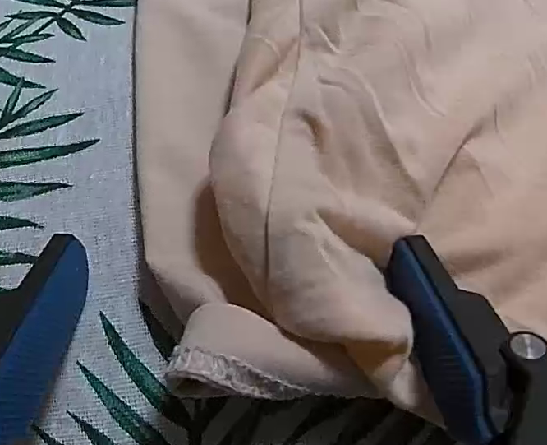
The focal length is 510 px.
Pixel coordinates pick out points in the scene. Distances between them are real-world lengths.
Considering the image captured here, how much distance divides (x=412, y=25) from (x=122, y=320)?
0.418 feet

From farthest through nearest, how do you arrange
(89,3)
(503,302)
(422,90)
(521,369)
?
1. (89,3)
2. (422,90)
3. (503,302)
4. (521,369)

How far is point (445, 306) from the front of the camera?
91mm

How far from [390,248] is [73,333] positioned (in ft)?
0.246

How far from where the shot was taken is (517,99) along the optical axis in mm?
151

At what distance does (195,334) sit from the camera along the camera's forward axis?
0.325ft

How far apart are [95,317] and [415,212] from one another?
81 mm

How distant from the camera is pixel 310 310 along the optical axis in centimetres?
9.9

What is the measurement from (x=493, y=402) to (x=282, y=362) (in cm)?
4.1

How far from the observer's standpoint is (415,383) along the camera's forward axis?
3.72 inches

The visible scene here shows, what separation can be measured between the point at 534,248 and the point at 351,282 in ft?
0.198

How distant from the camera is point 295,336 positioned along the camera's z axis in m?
0.102

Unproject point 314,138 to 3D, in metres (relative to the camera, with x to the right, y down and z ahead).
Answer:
(0.010, -0.020, 0.121)

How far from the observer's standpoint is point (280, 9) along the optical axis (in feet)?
0.491

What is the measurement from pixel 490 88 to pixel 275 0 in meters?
0.076

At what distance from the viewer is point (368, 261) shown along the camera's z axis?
4.37 inches

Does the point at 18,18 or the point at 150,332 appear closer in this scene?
the point at 150,332

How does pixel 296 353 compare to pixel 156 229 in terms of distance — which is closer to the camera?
pixel 296 353

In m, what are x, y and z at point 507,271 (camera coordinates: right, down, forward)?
(0.061, 0.015, 0.123)

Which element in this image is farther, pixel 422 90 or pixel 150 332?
pixel 422 90

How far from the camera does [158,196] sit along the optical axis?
0.127 m

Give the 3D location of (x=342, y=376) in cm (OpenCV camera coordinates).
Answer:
(1.4, 3.1, 9.9)

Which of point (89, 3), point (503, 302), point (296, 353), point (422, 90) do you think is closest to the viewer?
point (296, 353)
